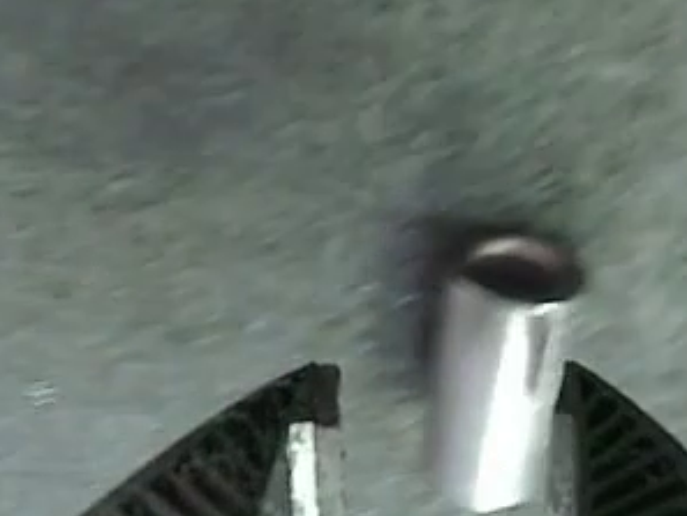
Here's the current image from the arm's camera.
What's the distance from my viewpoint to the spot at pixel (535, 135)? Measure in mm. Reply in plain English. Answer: The spot at pixel (535, 135) sits 139 mm from the camera.
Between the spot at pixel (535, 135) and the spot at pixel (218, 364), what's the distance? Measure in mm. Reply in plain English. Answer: The spot at pixel (535, 135) and the spot at pixel (218, 364) are 63 mm apart.
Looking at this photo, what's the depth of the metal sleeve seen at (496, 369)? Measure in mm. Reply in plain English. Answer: Looking through the camera, the metal sleeve seen at (496, 369) is about 147 mm away.
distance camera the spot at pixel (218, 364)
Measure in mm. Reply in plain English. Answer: Looking through the camera, the spot at pixel (218, 364) is about 168 mm away.
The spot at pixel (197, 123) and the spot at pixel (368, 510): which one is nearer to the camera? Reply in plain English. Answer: Depth-wise, of the spot at pixel (197, 123) and the spot at pixel (368, 510), the nearer is the spot at pixel (197, 123).
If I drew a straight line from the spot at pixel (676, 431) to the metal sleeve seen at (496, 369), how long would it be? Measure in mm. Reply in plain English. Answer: The estimated distance from the metal sleeve seen at (496, 369) to the spot at pixel (676, 431) is 34 mm.
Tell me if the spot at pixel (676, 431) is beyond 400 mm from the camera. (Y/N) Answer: N
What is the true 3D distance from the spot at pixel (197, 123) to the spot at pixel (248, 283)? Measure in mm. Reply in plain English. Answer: Measured in 3D, the distance from the spot at pixel (197, 123) to the spot at pixel (248, 283) is 26 mm.
